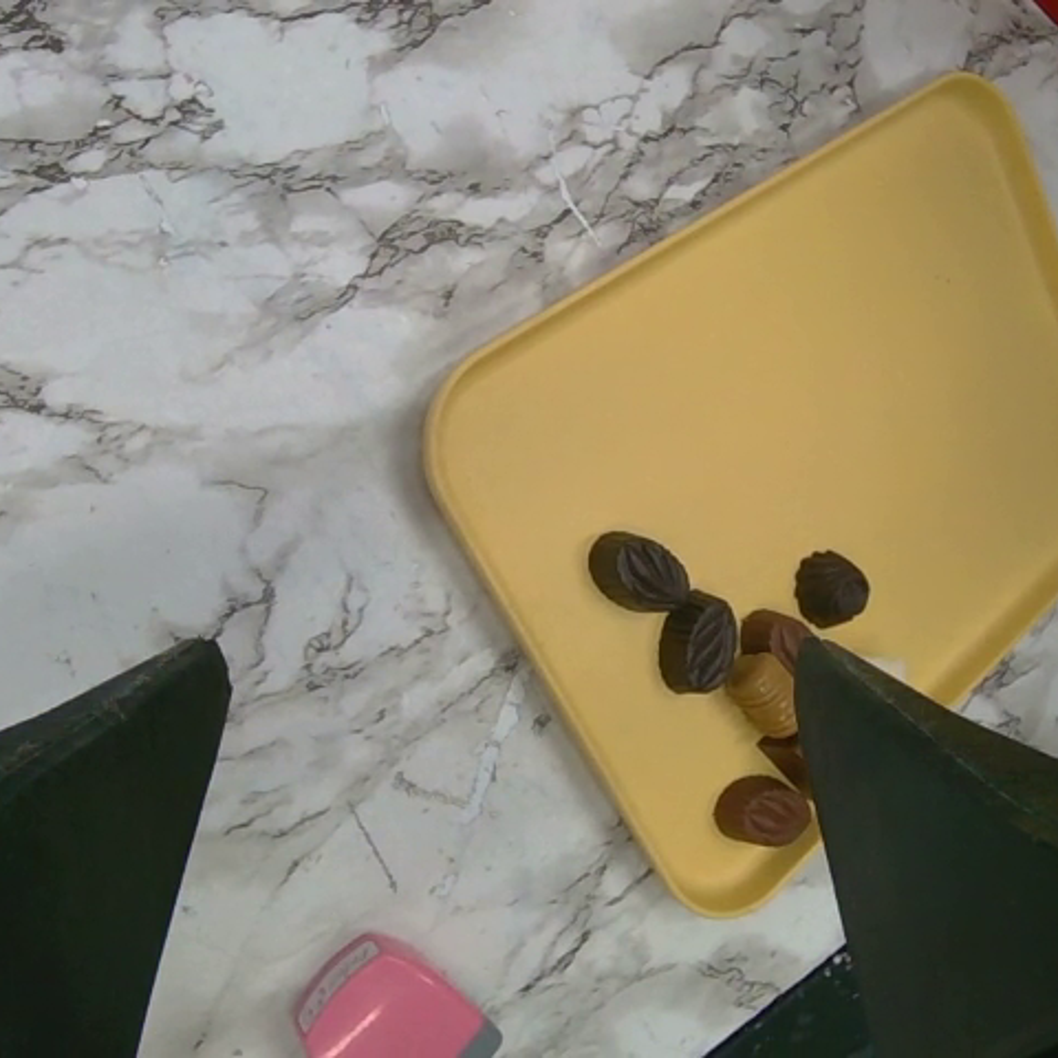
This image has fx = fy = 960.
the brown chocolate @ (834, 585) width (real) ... 3 centimetres
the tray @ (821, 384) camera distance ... 37 centimetres
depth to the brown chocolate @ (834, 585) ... 36 centimetres
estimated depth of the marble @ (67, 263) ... 25 centimetres
